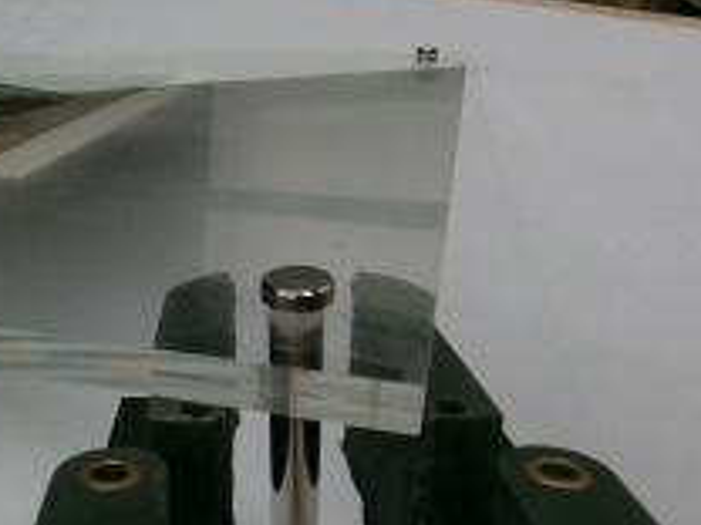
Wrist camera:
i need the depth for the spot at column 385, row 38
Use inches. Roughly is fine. roughly 13 in
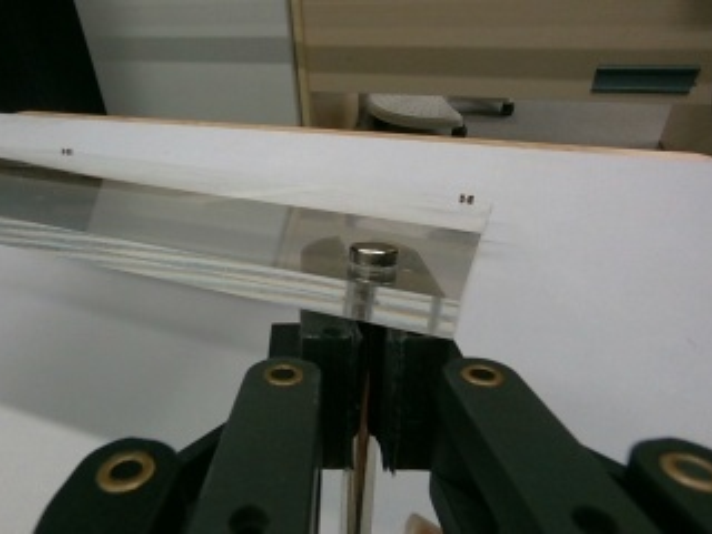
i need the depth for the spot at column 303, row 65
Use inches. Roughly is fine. roughly 55 in
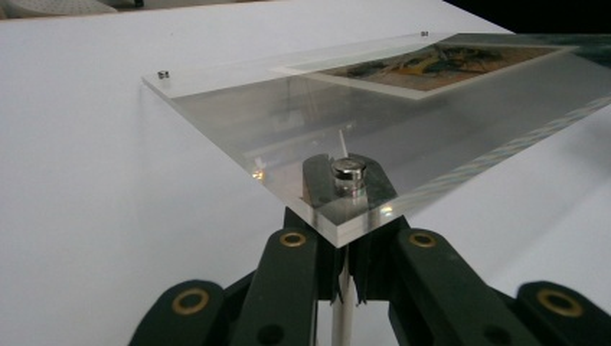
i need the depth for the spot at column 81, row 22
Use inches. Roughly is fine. roughly 12 in
